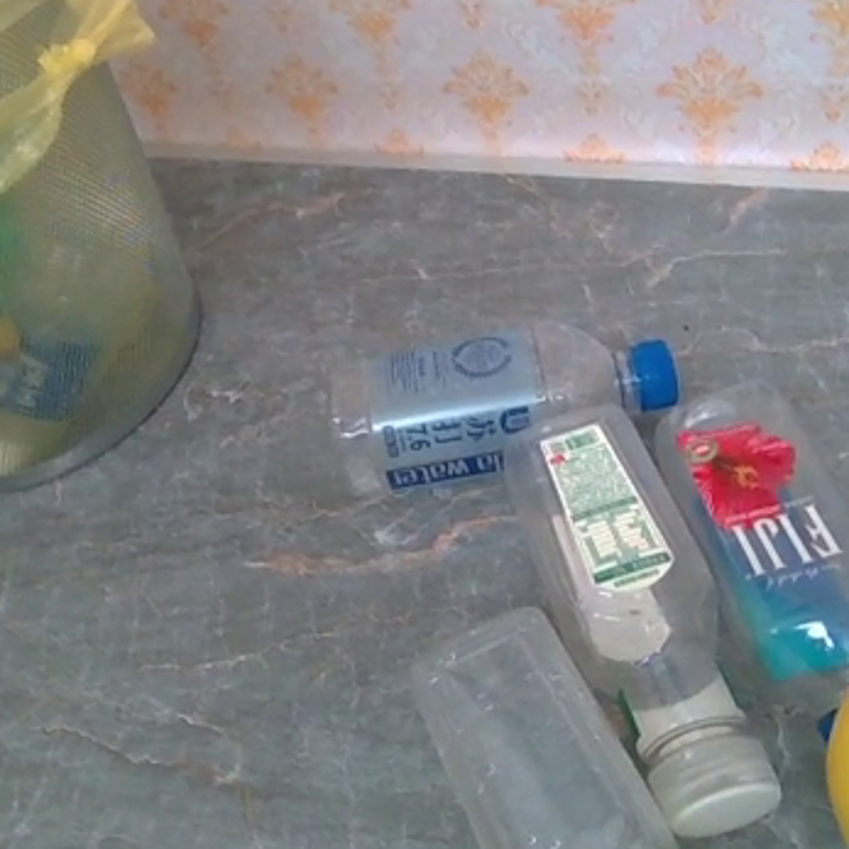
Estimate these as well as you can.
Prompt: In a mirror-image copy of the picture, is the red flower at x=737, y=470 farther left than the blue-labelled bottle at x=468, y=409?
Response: Yes.

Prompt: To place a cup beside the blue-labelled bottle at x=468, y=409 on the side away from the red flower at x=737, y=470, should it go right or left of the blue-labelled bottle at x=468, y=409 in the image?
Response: Left.

